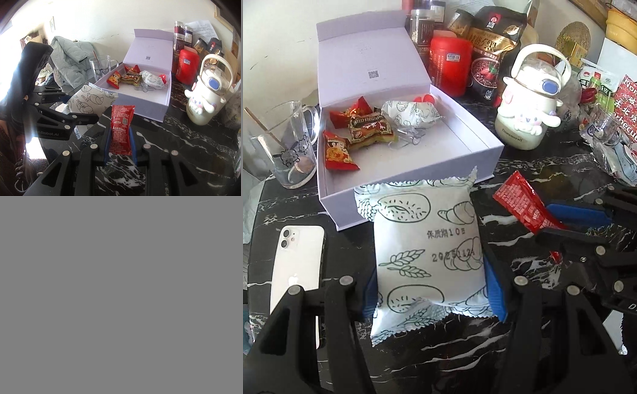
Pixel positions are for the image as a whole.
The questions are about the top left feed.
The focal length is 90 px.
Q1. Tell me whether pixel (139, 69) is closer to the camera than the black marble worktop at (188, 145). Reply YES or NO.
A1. NO

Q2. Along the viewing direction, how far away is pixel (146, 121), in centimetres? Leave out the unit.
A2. 24

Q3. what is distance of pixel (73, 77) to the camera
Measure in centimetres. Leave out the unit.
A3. 71

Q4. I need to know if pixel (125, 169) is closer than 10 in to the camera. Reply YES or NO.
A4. YES

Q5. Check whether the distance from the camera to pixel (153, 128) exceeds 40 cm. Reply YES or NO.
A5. NO

